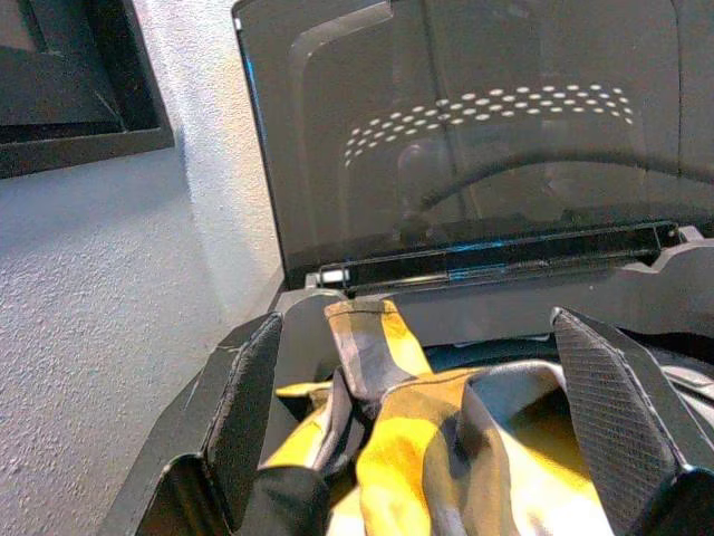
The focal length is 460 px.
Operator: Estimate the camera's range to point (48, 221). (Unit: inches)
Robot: 15
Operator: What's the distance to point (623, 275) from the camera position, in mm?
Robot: 426
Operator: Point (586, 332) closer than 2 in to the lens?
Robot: no
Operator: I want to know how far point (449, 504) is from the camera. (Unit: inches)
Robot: 6
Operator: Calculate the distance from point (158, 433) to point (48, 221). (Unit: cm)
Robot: 40
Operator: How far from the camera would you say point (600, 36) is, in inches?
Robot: 16
